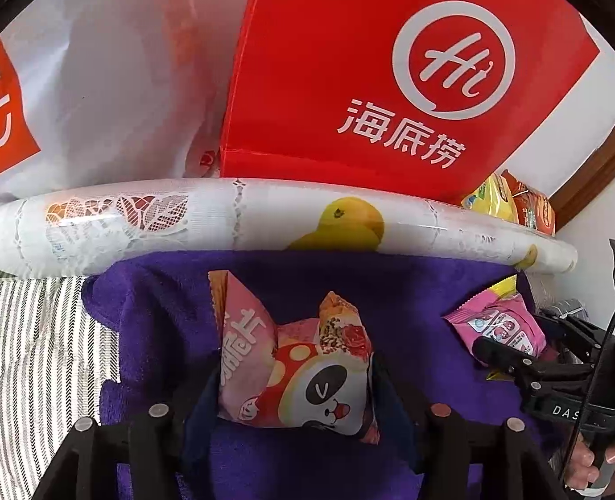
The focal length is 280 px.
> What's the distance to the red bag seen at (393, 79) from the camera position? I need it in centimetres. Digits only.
13
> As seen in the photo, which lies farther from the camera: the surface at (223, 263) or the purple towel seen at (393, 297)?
purple towel seen at (393, 297)
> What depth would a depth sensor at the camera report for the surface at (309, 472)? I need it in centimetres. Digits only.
11
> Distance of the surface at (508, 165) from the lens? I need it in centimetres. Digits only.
36
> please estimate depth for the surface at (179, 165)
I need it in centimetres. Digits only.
17
